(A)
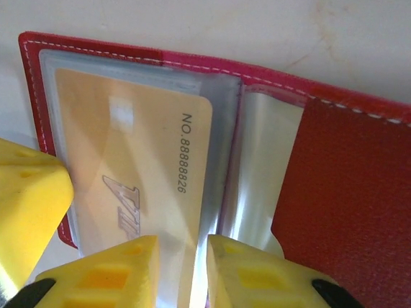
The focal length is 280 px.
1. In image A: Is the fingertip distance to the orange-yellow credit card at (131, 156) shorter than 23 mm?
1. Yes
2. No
2.
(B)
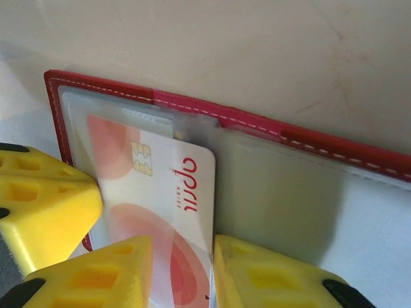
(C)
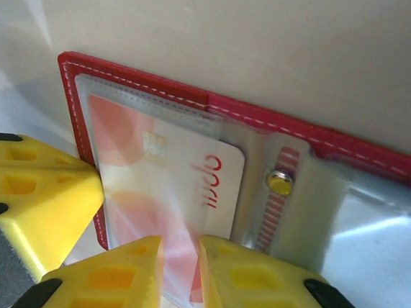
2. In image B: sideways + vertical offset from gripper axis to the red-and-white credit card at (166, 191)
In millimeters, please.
left 6 mm, up 17 mm
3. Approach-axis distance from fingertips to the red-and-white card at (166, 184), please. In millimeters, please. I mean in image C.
7 mm
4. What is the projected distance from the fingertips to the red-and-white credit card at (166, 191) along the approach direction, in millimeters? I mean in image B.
9 mm
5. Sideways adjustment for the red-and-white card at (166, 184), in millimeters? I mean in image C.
left 6 mm
